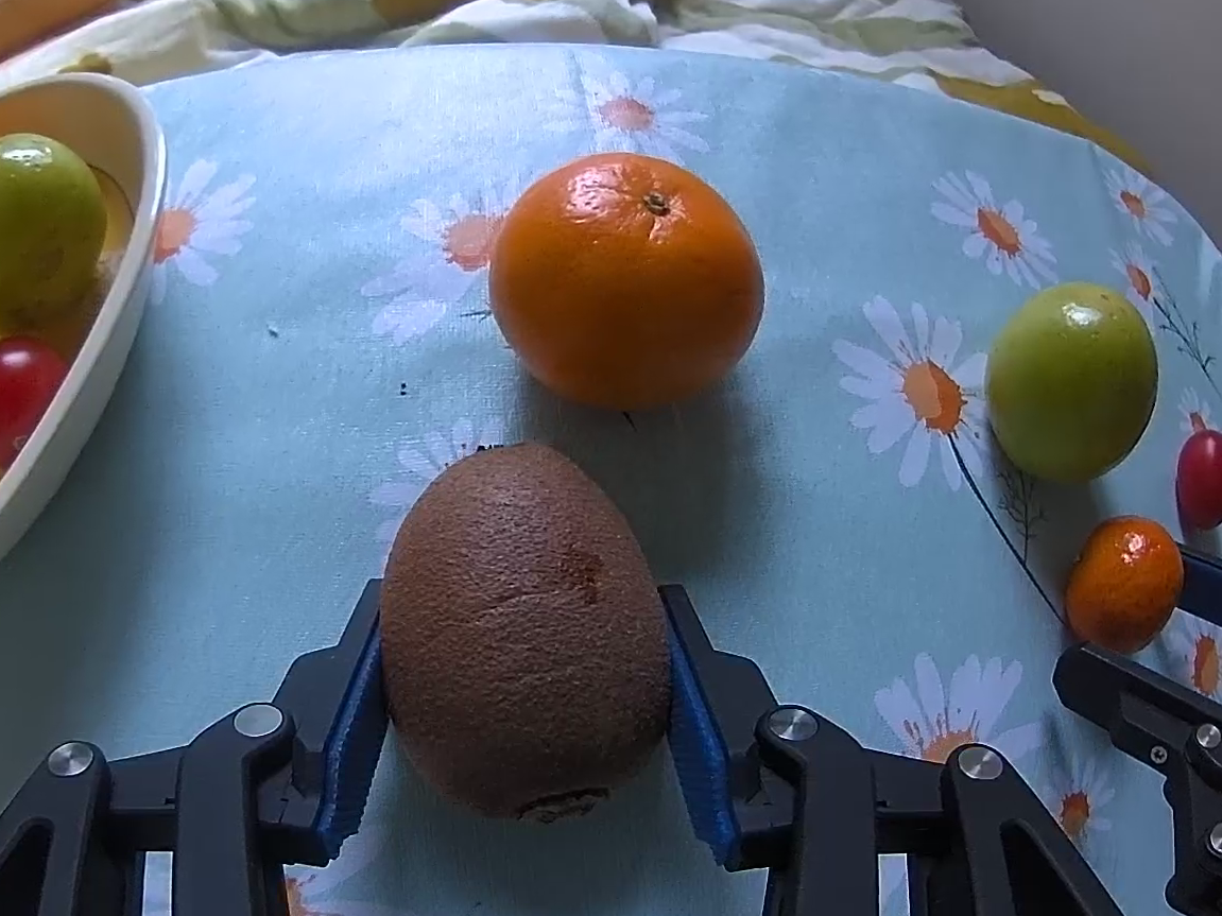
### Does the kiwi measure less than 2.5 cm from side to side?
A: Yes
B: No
B

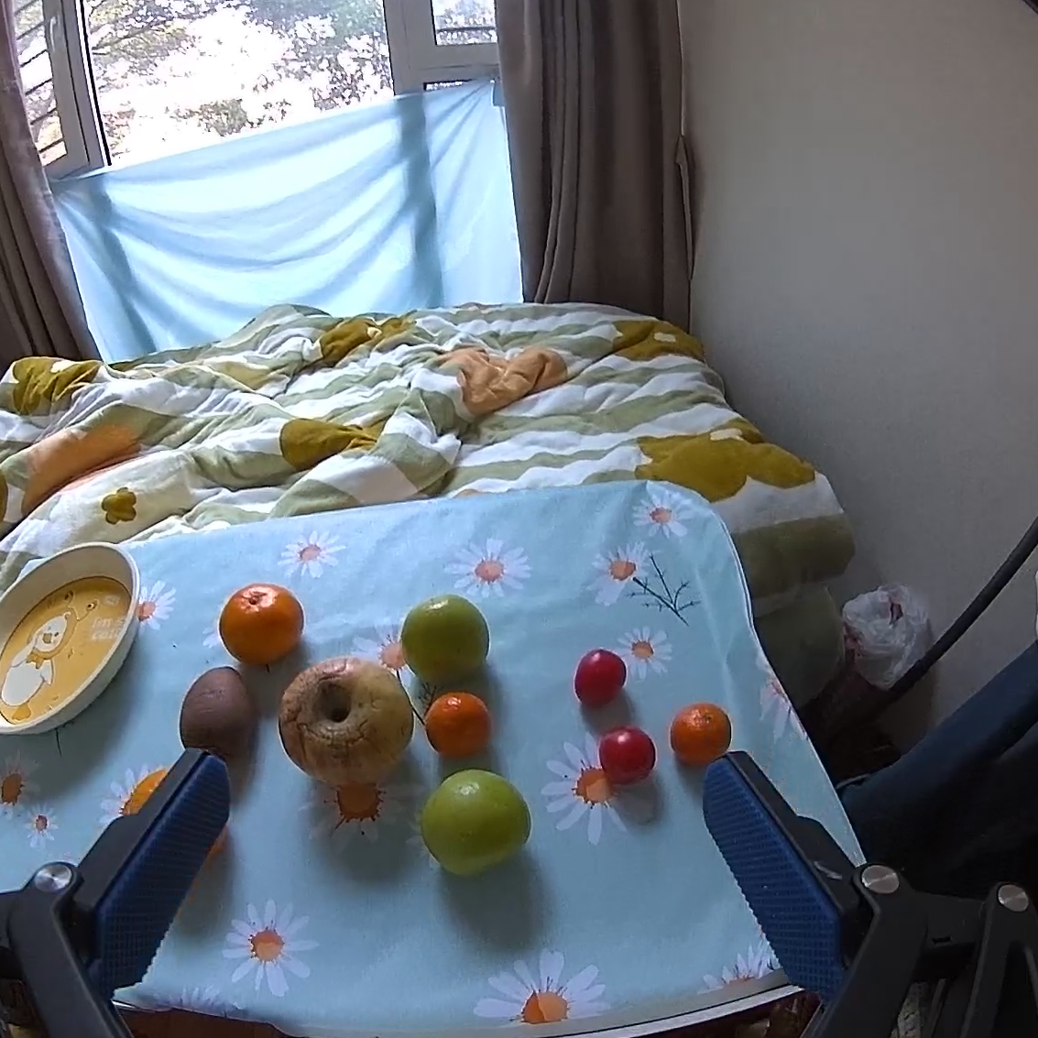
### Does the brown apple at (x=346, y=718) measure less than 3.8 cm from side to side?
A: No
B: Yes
A

